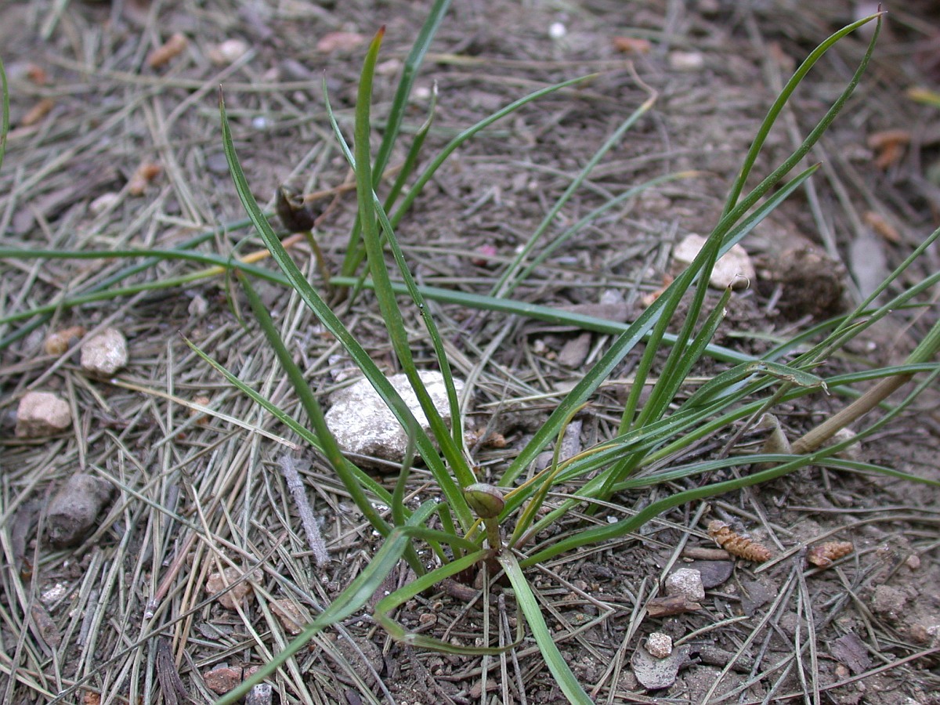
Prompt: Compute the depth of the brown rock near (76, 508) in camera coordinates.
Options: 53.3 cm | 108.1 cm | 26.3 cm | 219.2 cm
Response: 26.3 cm

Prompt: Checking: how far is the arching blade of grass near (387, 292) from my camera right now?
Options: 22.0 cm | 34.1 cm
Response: 22.0 cm

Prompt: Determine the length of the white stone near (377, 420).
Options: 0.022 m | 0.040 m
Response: 0.040 m

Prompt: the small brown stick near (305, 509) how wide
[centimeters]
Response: 0.4 cm

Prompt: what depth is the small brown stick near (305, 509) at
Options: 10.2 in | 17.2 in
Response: 10.2 in

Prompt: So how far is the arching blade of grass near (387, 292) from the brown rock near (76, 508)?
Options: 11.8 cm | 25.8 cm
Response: 11.8 cm

